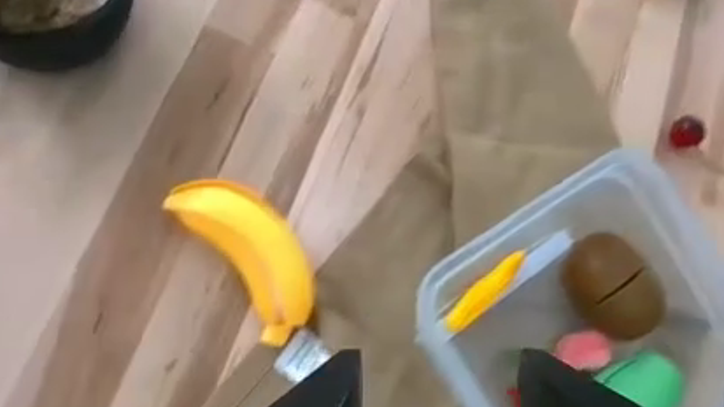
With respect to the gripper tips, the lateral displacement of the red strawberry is 3.9 inches to the right.
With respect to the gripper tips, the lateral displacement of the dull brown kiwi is 4.4 inches to the right.
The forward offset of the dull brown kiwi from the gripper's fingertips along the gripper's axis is 8.1 inches.
